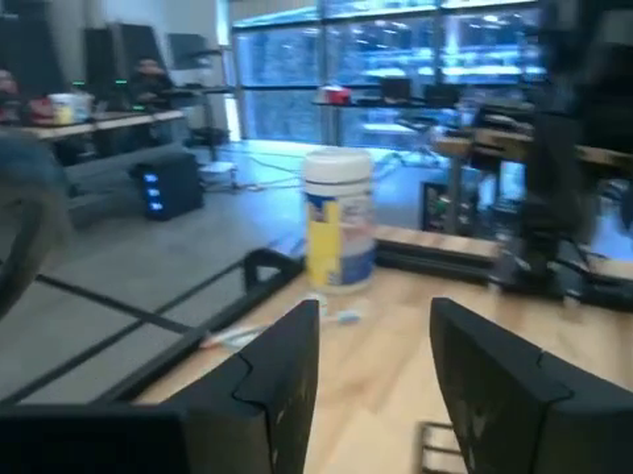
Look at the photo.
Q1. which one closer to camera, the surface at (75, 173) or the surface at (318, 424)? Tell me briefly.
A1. That's the surface at (318, 424).

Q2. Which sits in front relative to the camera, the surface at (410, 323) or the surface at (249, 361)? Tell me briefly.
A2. the surface at (249, 361)

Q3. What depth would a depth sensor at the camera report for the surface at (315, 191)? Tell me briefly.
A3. 60.7 centimetres from the camera.

